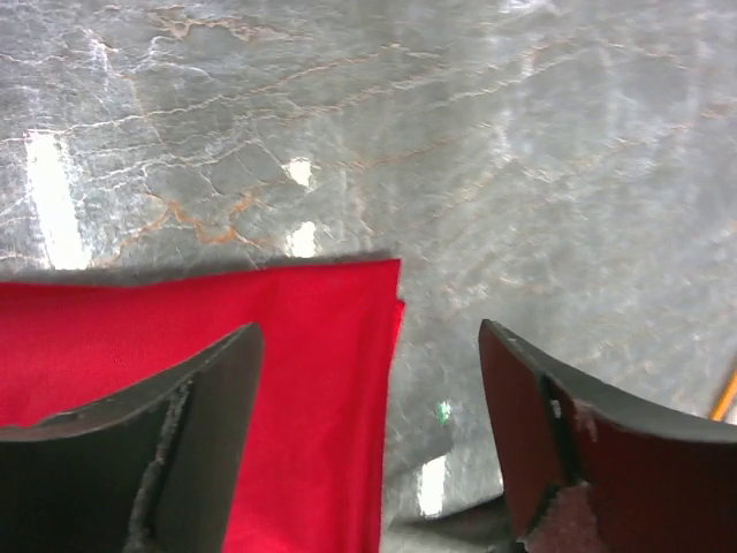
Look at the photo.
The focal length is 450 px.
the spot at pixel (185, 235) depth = 20 cm
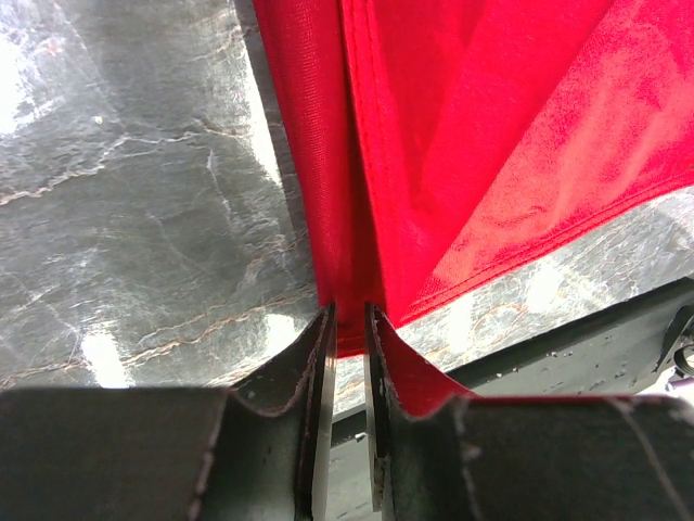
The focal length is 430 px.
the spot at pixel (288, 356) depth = 10 cm
